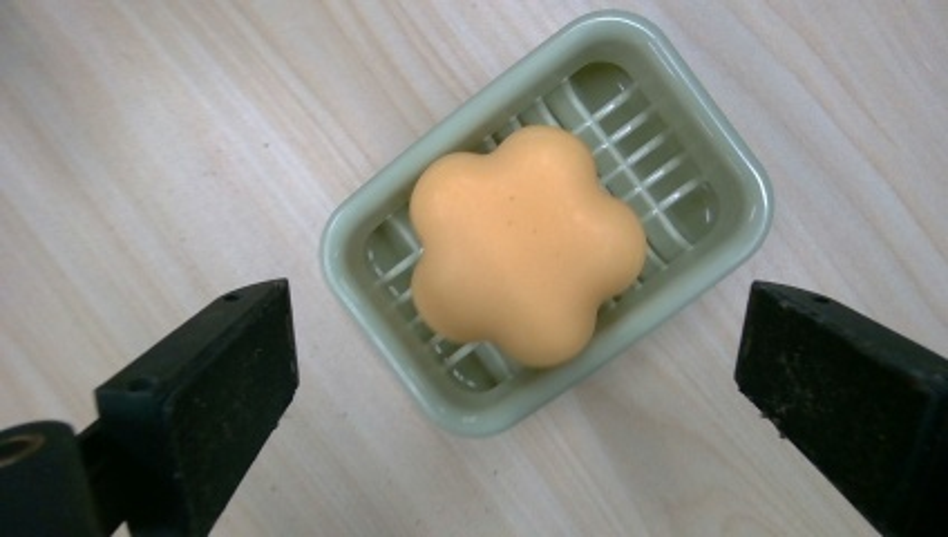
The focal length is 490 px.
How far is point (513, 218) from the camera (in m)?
0.123
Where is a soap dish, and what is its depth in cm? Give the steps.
Position in the image: (716, 168)
Opposite edges: (380, 350), (712, 101)
Size in pixels = √((712 − 380)² + (350 − 101)²) = 415 px
Physical size ≈ 11.9 cm
Depth = focal length × physical size ÷ size in pixels = 490 × 11.9 ÷ 415 = 14.1 cm
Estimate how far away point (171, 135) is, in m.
0.181
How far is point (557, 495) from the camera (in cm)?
18.1
